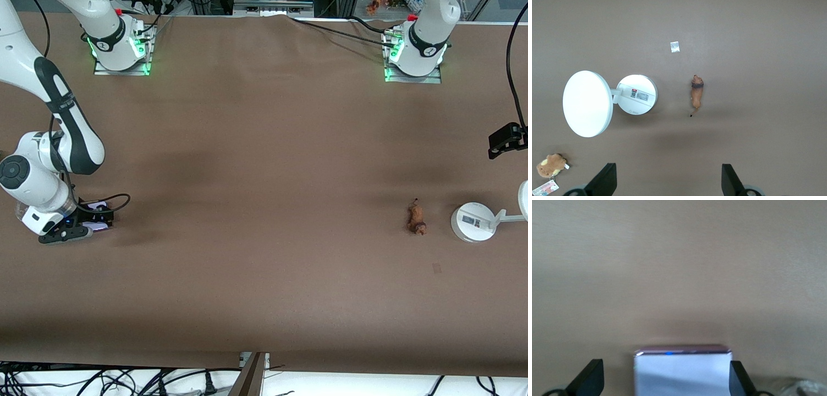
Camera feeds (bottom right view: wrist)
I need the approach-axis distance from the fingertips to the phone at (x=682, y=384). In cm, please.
About 1.0cm along the axis.

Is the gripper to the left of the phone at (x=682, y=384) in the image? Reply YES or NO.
YES

